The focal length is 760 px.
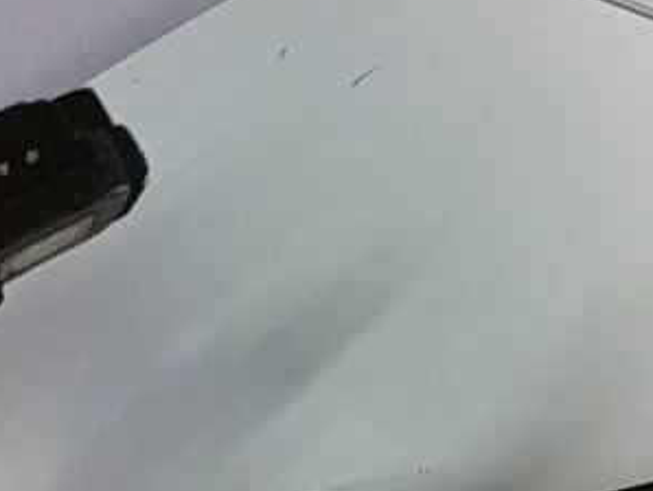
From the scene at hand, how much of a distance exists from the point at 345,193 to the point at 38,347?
170 mm

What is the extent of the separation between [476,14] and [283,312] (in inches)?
11.16

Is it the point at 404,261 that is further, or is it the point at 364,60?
the point at 364,60

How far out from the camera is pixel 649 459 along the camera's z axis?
0.876 ft

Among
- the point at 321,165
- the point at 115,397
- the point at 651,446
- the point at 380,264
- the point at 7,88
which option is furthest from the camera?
the point at 7,88

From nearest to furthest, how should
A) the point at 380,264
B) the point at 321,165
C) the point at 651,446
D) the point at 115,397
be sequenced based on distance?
the point at 651,446 → the point at 115,397 → the point at 380,264 → the point at 321,165

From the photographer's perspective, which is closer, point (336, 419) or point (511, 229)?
point (336, 419)

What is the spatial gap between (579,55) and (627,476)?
0.967 ft

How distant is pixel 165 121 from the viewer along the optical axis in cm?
44.6

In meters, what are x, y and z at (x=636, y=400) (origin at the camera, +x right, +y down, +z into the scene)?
(0.126, 0.063, 0.286)

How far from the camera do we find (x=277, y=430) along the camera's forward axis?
294mm

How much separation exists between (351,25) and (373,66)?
58 mm

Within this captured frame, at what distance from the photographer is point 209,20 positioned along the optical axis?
52.9 centimetres

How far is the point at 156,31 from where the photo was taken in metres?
0.54

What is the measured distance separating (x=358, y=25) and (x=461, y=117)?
12.6 cm

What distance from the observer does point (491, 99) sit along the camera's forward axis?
434 mm

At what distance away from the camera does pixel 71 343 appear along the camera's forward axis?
335mm

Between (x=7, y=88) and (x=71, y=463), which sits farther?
(x=7, y=88)

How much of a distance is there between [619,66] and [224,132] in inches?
9.83

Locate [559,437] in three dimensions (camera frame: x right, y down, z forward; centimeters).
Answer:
(9.1, 7.5, 27.9)

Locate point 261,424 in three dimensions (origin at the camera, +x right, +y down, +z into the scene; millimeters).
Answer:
(-26, 71, 297)

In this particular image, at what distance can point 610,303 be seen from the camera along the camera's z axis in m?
0.32

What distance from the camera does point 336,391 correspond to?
30.5cm
